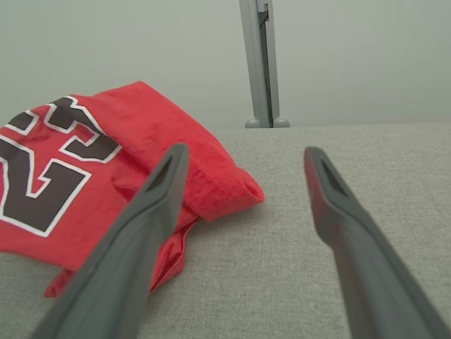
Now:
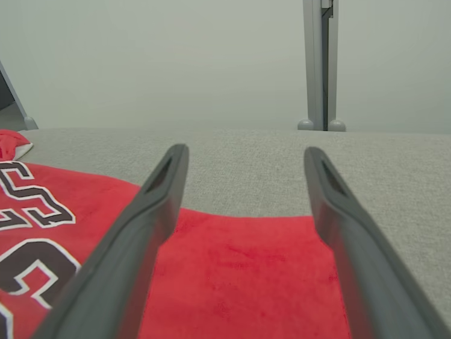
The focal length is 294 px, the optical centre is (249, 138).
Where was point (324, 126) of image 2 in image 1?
[270, 124]
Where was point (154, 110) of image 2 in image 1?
hidden
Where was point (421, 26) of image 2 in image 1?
[347, 27]
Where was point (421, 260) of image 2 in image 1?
hidden
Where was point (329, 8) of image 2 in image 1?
[265, 12]
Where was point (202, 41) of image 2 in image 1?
[144, 46]
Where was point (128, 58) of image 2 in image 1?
[69, 66]
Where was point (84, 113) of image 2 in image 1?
hidden
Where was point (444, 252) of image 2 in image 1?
hidden
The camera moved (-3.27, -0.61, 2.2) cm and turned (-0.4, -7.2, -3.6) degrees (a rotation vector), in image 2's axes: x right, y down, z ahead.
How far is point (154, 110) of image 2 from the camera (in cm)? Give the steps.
In image 1: hidden, so can't triangulate
Estimated depth ~ 81.8 cm
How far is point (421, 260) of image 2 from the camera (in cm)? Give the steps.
In image 1: hidden, so can't triangulate
Estimated depth ~ 19.9 cm
